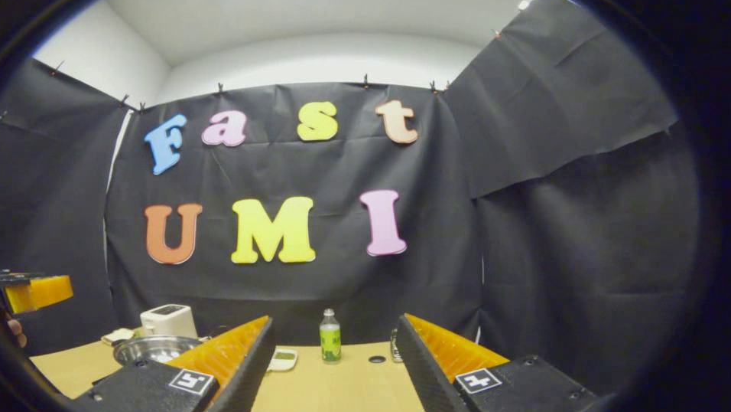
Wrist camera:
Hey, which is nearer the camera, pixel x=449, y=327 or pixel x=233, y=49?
pixel x=449, y=327
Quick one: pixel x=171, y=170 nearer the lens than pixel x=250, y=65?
yes
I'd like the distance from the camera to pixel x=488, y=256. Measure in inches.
approximately 37.9 in
